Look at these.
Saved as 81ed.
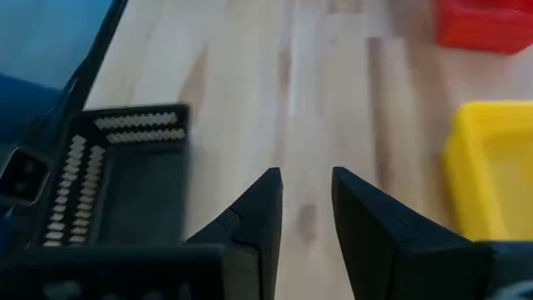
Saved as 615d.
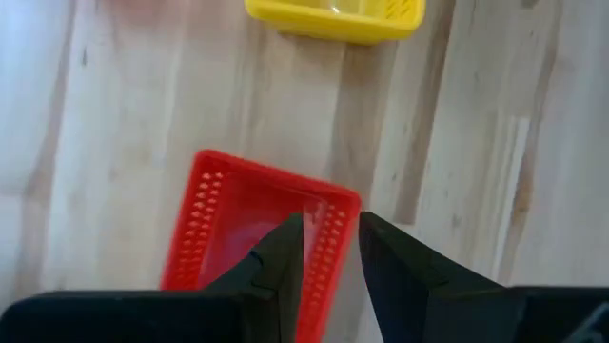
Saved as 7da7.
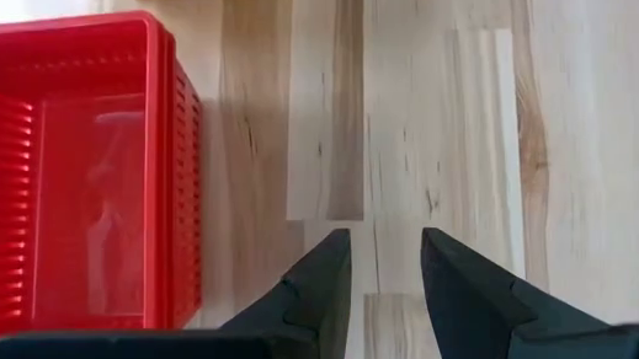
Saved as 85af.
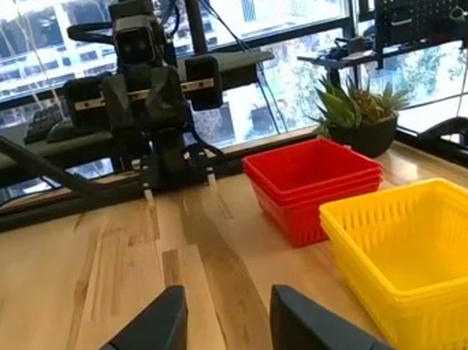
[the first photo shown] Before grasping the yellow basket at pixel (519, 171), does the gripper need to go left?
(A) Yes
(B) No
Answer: B
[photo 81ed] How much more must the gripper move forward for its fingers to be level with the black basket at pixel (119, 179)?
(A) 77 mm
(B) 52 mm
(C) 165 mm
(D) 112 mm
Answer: C
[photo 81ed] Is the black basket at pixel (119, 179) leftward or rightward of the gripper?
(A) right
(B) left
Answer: B
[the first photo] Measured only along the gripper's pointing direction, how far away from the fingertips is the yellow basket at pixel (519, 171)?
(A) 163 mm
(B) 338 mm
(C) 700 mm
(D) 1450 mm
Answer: A
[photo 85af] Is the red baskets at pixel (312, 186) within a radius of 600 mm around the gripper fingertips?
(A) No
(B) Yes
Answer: B
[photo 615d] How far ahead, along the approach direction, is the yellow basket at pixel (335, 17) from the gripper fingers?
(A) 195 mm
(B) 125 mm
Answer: B
